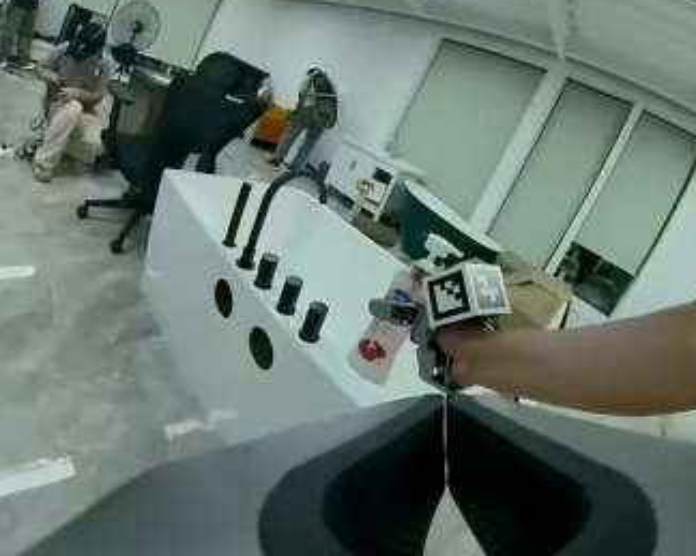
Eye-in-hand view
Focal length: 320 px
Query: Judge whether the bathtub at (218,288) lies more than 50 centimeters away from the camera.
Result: yes
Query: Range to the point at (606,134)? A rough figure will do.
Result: 230 centimeters
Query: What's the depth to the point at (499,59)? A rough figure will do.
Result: 291 centimeters
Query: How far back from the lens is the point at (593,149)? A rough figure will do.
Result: 241 centimeters
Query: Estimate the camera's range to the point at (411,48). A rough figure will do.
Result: 358 centimeters
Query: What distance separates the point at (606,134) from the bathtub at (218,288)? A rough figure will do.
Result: 346 centimeters
